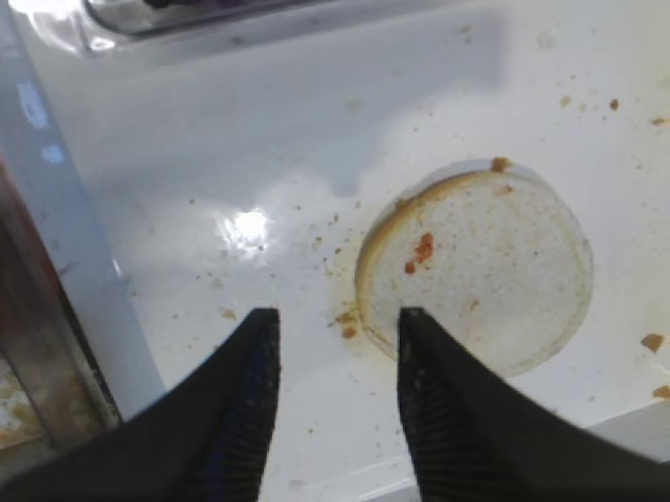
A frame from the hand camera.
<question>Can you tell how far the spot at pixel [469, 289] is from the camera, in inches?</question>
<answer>The spot at pixel [469, 289] sits about 7.6 inches away.</answer>
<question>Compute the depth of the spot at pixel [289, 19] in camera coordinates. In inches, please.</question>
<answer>Roughly 6.3 inches.</answer>
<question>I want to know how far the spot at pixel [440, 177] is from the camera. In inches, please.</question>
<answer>Somewhere near 7.4 inches.</answer>
